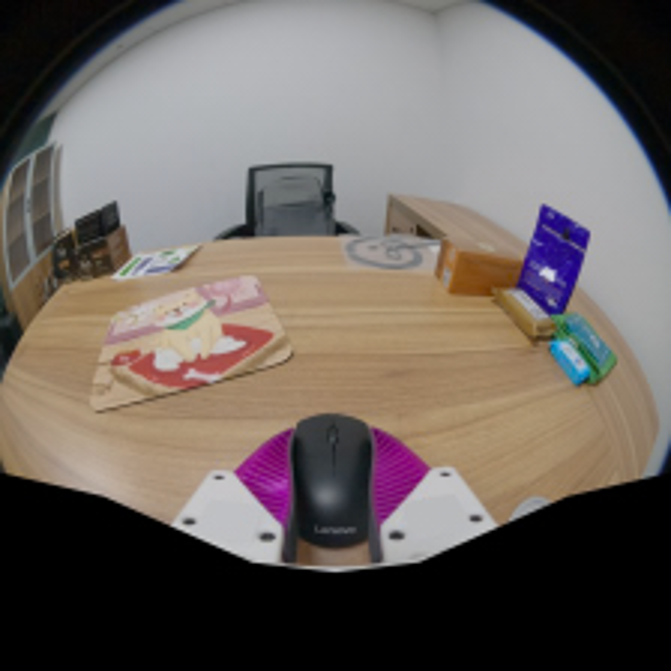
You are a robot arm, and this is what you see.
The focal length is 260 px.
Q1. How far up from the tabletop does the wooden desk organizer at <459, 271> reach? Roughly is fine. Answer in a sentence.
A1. I'd say 70 mm.

